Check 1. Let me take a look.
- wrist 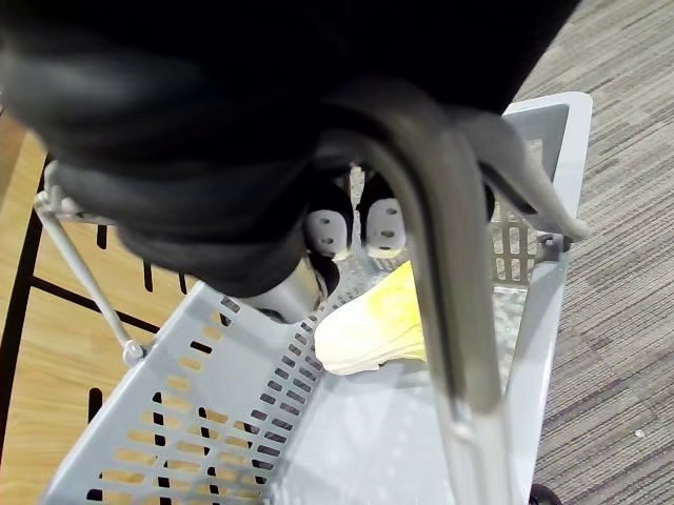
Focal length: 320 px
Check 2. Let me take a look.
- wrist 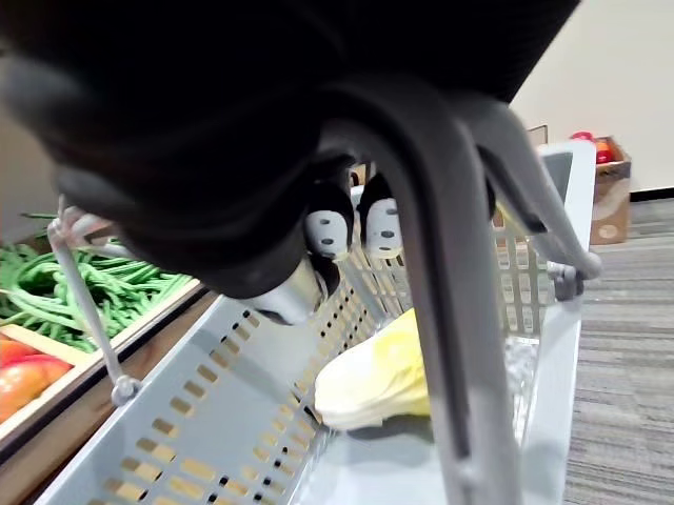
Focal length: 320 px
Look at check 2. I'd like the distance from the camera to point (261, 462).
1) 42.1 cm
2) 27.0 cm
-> 2)
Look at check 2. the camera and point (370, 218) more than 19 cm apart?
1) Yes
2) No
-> 2)
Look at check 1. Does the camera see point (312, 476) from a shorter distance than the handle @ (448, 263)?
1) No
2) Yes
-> 1)
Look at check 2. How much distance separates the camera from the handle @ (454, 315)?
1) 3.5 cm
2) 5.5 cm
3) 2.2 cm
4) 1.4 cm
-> 2)
